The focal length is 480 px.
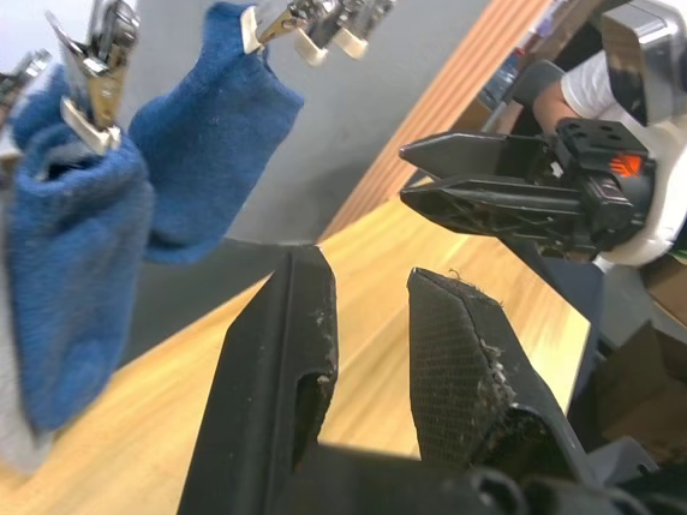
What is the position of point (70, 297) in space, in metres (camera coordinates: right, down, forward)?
(-0.108, 0.016, 0.183)

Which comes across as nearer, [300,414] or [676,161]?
[300,414]

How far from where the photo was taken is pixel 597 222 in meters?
0.199

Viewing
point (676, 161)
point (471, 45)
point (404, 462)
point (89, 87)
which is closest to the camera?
point (404, 462)

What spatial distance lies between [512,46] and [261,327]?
50.6cm

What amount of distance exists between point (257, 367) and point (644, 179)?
202 millimetres

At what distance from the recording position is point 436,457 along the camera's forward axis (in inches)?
2.98

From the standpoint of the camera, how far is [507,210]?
0.199 meters

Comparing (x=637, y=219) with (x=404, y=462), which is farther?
(x=637, y=219)

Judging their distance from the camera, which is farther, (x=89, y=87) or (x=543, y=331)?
(x=543, y=331)

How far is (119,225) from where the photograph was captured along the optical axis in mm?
182

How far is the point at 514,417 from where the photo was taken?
0.064 metres

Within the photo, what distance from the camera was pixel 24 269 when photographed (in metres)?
0.160

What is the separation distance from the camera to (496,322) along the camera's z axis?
78 mm

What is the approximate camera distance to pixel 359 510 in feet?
0.161

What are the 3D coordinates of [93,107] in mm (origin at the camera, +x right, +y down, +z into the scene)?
(-80, -48, 147)

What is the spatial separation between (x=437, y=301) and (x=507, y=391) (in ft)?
0.085

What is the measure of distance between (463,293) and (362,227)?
1.540ft

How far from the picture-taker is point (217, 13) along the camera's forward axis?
0.222 meters

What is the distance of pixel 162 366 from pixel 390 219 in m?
0.344

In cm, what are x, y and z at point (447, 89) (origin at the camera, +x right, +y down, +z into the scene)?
(11.8, -19.2, 54.2)

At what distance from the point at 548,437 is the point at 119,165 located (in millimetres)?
155

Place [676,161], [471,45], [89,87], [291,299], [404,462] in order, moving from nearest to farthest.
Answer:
1. [404,462]
2. [291,299]
3. [89,87]
4. [676,161]
5. [471,45]
